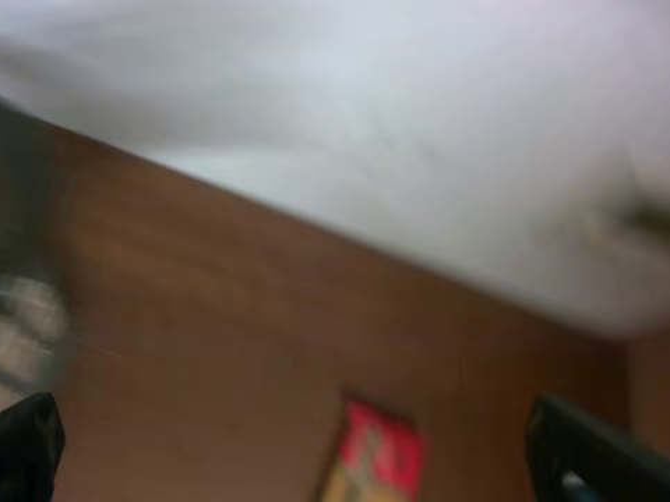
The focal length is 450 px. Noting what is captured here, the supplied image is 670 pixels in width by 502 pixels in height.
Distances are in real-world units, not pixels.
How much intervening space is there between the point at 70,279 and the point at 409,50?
404 millimetres

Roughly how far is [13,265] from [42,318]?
72 millimetres

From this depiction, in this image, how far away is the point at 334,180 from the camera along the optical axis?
500 millimetres

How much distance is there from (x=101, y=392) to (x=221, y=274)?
173mm

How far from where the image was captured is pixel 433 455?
492 mm

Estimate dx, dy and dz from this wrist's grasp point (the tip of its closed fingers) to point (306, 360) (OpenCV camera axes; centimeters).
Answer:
(-2.4, 8.6, 40.3)

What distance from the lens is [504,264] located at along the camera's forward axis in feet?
1.824

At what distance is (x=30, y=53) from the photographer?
0.430 metres

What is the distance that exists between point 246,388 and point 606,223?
39.2cm

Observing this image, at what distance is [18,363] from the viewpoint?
396 millimetres

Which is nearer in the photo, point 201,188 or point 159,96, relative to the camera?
point 159,96

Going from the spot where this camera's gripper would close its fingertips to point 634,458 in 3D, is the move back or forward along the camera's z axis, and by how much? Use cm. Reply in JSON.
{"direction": "back", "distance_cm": 2.4}

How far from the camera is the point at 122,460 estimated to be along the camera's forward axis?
16.14 inches

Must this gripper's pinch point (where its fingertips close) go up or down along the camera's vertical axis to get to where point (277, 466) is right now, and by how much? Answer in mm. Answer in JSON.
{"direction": "down", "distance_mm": 180}

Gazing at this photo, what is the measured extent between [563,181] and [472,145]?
0.295ft

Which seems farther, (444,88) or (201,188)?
(201,188)

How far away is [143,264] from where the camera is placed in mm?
492

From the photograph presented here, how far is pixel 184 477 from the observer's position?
41.9 cm

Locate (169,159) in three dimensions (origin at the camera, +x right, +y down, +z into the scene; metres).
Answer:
(-0.203, -0.112, 0.541)

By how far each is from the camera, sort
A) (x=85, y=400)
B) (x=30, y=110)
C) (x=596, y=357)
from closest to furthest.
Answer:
(x=85, y=400)
(x=30, y=110)
(x=596, y=357)

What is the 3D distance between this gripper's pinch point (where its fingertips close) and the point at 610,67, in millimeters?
330

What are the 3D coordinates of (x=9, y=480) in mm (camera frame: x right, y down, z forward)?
(-57, 41, 75)

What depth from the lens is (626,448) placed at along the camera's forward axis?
7.3 centimetres

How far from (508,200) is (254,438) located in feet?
1.138

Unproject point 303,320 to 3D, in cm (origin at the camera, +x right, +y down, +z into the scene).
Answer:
(-3.7, 7.9, 51.6)

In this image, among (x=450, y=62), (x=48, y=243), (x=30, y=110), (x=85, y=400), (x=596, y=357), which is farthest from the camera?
(x=596, y=357)
